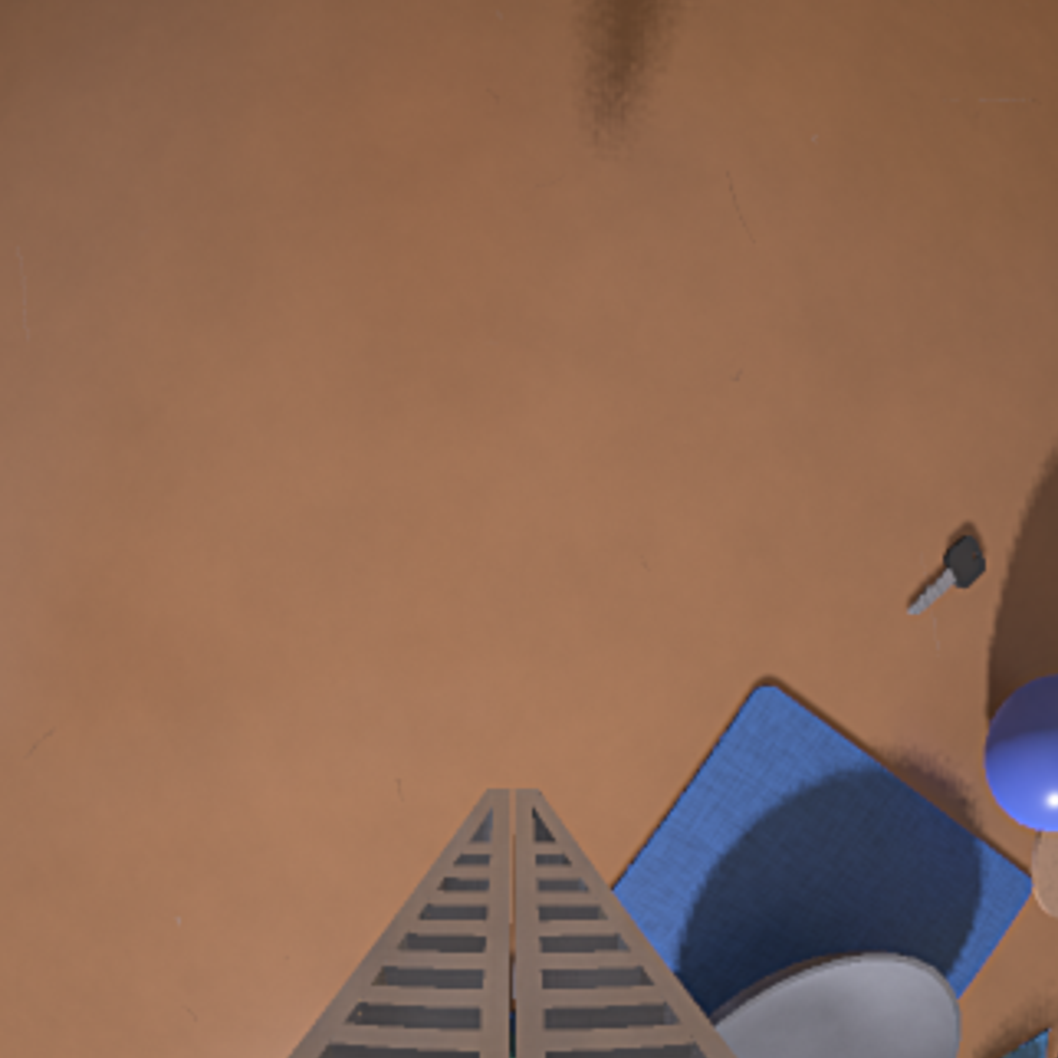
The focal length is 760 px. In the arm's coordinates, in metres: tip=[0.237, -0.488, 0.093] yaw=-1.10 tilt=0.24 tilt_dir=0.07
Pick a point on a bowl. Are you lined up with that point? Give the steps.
Bowl: pixel (849, 1049)
Spot straight below the gripper: (482, 711)
Error right in the image ≈ 0.169 m
Error up in the image ≈ -0.173 m
Image right, in the arm's axes = (cos(yaw), sin(yaw)) = (cos(-1.10), sin(-1.10)) = (0.454, -0.891)
Image up, in the arm's axes = (-sin(yaw), cos(yaw)) = (0.891, 0.454)
Move = error right * image right + error up * image up = 0.169 * (0.454, -0.891) + (-0.173) * (0.891, 0.454) = (-0.077, -0.229) m
New position = tip + move = (0.237, -0.488) + (-0.077, -0.229) = (0.160, -0.717) m
Distance to move = sqrt((-0.077)^2 + (-0.229)^2) = 0.242 m
Lined up (within 0.02 m)? 0.242 >= 0.02, so no
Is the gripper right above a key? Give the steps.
Key: pixel (954, 573)
Spot straight below the gripper: (482, 711)
Error right in the image ≈ 0.196 m
Error up in the image ≈ 0.050 m
Image right, in the arm's axes = (cos(yaw), sin(yaw)) = (cos(-1.10), sin(-1.10)) = (0.454, -0.891)
Image up, in the arm's axes = (-sin(yaw), cos(yaw)) = (0.891, 0.454)
Move = error right * image right + error up * image up = 0.196 * (0.454, -0.891) + 0.050 * (0.891, 0.454) = (0.134, -0.152) m
New position = tip + move = (0.237, -0.488) + (0.134, -0.152) = (0.371, -0.640) m
Distance to move = sqrt(0.134^2 + (-0.152)^2) = 0.203 m
Lined up (within 0.02 m)? 0.203 >= 0.02, so no
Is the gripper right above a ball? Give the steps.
Ball: pixel (1056, 754)
Spot straight below the gripper: (482, 711)
Error right in the image ≈ 0.214 m
Error up in the image ≈ -0.018 m
Image right, in the arm's axes = (cos(yaw), sin(yaw)) = (cos(-1.10), sin(-1.10)) = (0.454, -0.891)
Image up, in the arm's axes = (-sin(yaw), cos(yaw)) = (0.891, 0.454)
Move = error right * image right + error up * image up = 0.214 * (0.454, -0.891) + (-0.018) * (0.891, 0.454) = (0.081, -0.199) m
New position = tip + move = (0.237, -0.488) + (0.081, -0.199) = (0.318, -0.687) m
Distance to move = sqrt(0.081^2 + (-0.199)^2) = 0.215 m
Lined up (within 0.02 m)? 0.215 >= 0.02, so no
